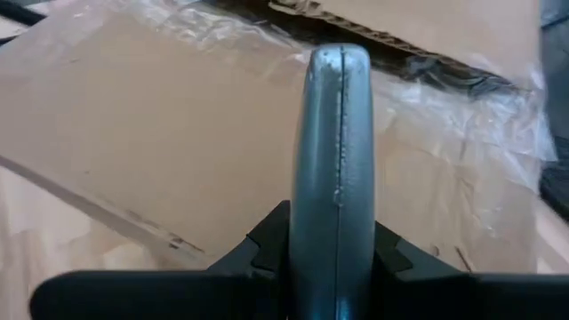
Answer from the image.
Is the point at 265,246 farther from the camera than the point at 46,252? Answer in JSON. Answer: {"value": false}
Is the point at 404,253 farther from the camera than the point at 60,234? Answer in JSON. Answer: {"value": false}
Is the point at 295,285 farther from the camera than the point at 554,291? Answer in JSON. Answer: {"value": true}
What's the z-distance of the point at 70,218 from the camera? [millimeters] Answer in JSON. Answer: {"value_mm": 362}
